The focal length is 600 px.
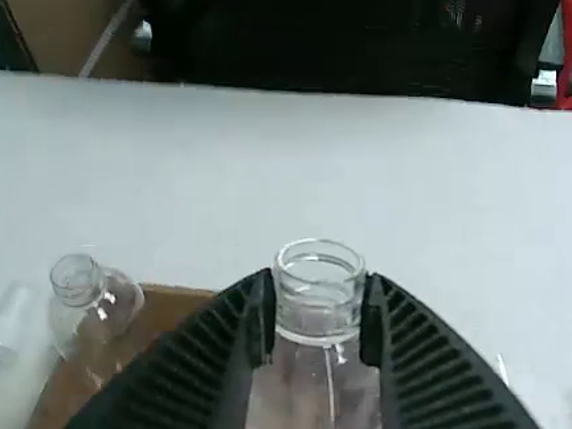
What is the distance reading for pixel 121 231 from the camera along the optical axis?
395 millimetres

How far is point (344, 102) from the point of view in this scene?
0.473 m

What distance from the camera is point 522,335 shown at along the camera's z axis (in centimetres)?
34.1

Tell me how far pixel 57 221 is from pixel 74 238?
0.020 metres

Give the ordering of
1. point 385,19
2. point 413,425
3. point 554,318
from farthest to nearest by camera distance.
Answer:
1. point 385,19
2. point 554,318
3. point 413,425

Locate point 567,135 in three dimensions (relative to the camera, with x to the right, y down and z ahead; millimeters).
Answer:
(217, -61, 446)

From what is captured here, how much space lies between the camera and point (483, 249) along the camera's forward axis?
14.99 inches

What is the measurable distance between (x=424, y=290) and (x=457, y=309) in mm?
23

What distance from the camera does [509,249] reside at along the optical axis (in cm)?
38.0

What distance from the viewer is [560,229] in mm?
390

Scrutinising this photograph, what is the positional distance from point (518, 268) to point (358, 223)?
0.350 feet

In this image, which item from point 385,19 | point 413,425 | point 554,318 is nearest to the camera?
point 413,425

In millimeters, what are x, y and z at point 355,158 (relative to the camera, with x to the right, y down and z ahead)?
(51, -41, 434)

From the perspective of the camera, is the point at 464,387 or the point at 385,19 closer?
the point at 464,387

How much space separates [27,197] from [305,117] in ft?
0.665

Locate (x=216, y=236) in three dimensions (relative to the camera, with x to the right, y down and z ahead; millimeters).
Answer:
(-45, 14, 392)

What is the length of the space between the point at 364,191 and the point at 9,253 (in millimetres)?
230

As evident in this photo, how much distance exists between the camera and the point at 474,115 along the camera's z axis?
0.462 metres

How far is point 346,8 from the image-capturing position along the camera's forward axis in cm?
62.0

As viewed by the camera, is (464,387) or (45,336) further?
(45,336)

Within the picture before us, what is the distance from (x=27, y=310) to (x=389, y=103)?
0.966ft

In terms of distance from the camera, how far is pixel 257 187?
0.418 metres
